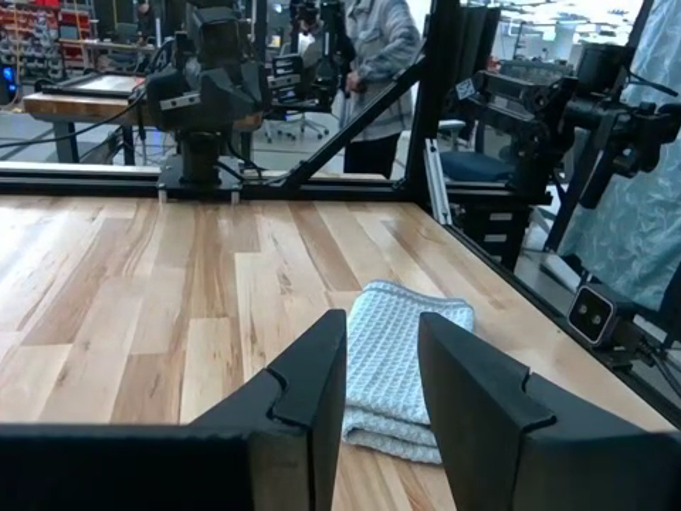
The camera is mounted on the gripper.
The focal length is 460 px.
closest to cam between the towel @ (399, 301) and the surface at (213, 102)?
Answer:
The towel @ (399, 301).
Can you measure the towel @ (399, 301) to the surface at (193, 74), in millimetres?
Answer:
363 millimetres.
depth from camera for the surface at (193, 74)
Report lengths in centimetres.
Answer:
54.3 centimetres.
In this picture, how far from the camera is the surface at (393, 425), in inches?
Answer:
11.8 inches.
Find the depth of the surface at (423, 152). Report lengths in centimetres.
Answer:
79.2 centimetres.
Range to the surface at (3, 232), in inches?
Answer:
21.4 inches.
